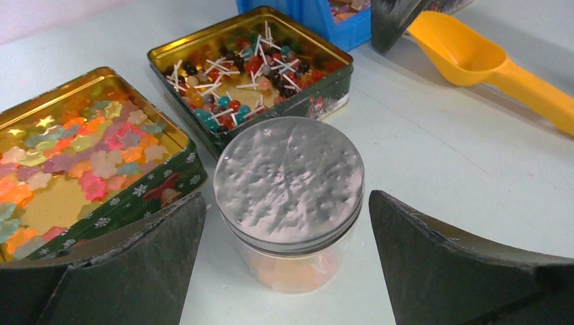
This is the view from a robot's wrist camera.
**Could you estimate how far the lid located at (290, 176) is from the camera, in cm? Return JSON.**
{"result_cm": 15.9}

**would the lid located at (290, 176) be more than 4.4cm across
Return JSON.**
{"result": true}

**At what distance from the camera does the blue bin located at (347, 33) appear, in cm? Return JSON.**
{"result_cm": 34.7}

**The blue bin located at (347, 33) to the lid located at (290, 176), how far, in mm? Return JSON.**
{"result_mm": 259}

